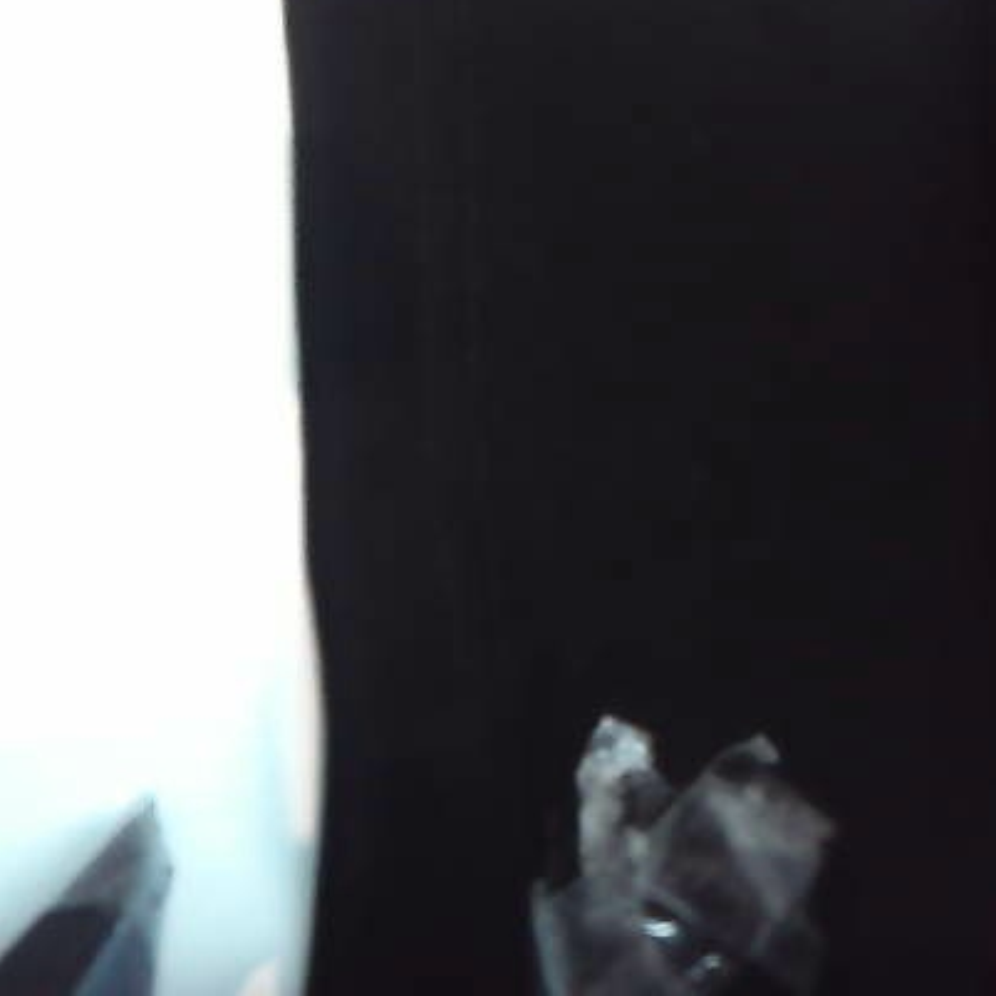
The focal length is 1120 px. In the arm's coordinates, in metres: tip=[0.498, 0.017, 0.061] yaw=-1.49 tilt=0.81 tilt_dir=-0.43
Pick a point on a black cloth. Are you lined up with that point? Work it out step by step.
Black cloth: at (761, 229)
Going straight down, the gripper lands at: (258, 808)
Offset right in the image: about 0.069 m
Offset up in the image: about 0.075 m
Image right, in the arm's axes = (cos(yaw), sin(yaw)) = (cos(-1.49), sin(-1.49)) = (0.081, -0.997)
Image up, in the arm's axes = (-sin(yaw), cos(yaw)) = (0.997, 0.081)
Move = offset right * image right + offset up * image up = 0.069 * (0.081, -0.997) + 0.075 * (0.997, 0.081) = (0.080, -0.063) m
New position = tip + move = (0.498, 0.017) + (0.080, -0.063) = (0.578, -0.046) m
Length of the move = sqrt(0.080^2 + (-0.063)^2) = 0.102 m
Lined up (within 0.02 m)? 0.102 >= 0.02, so no
